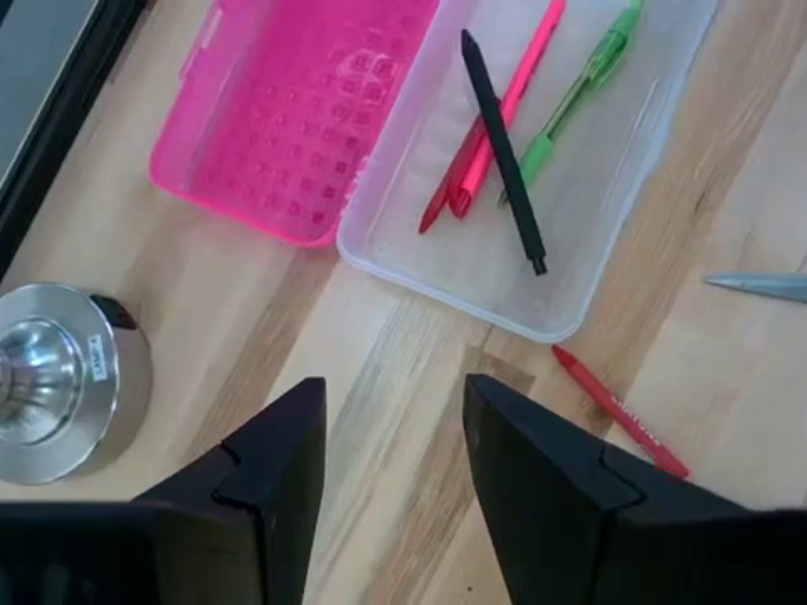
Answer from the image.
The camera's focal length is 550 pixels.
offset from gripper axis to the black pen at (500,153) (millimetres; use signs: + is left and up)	-72, 33
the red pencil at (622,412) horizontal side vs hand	right
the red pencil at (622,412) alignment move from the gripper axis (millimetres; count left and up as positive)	-128, -88
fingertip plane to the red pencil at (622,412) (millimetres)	143
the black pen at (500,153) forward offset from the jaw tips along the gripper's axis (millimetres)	213
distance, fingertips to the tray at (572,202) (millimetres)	232
